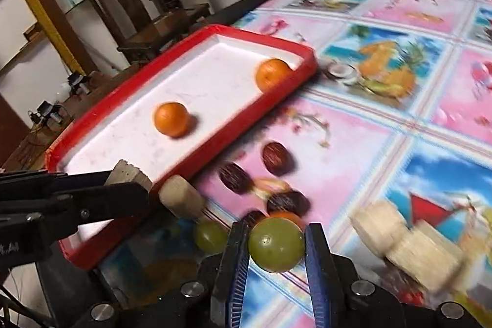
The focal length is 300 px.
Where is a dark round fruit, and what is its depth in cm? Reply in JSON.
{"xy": [232, 174], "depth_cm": 22.4}
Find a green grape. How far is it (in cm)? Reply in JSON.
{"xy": [275, 245], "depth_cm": 11.4}
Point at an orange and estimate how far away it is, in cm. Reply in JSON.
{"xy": [272, 70], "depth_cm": 27.1}
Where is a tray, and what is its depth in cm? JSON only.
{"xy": [207, 70], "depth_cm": 36.5}
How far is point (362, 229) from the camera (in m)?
0.16
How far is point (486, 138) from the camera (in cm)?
19.5
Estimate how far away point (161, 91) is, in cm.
36.7
